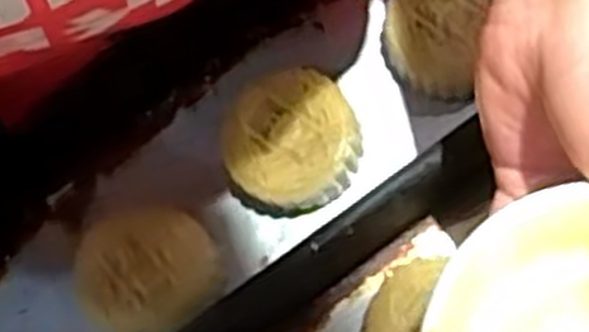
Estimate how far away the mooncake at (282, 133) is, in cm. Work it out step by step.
Endpoints: (291, 68), (290, 217)
True size ≈ 7.0 cm
Size in pixels = √((291 − 290)² + (217 − 68)²) = 149 px
Focal length ≈ 1000 px
Depth = focal length × true size ÷ size in pixels = 1000 × 7.0 ÷ 149 = 47.0 cm
